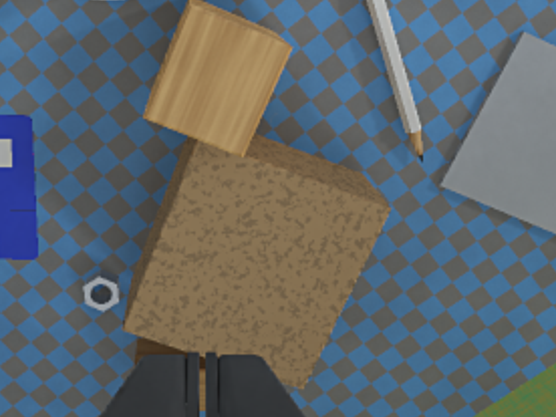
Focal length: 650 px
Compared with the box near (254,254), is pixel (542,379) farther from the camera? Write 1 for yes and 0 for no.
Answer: 1
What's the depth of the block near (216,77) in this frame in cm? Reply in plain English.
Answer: 27.8 centimetres or so.
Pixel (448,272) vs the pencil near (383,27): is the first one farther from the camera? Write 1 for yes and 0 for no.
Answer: 1
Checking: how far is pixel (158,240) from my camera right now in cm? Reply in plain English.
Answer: That's 31.7 centimetres.
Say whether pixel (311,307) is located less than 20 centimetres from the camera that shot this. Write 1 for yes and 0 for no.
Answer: 0
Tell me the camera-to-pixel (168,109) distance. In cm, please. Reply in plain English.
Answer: Approximately 28.1 centimetres.
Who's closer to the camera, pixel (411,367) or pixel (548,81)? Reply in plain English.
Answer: Pixel (548,81), it seems.
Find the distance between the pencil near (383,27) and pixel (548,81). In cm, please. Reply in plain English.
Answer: Straight line: 9.8 centimetres.
